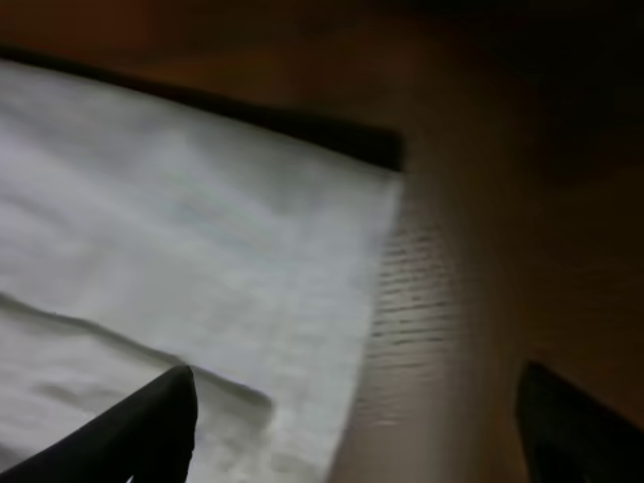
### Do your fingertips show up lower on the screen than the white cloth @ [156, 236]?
Yes.

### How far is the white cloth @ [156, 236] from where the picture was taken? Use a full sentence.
The image puts the white cloth @ [156, 236] at a depth of 15.2 centimetres.

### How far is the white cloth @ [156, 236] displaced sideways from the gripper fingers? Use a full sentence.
The horizontal offset in the image from the tool tip to the white cloth @ [156, 236] is 6.9 centimetres to the left.

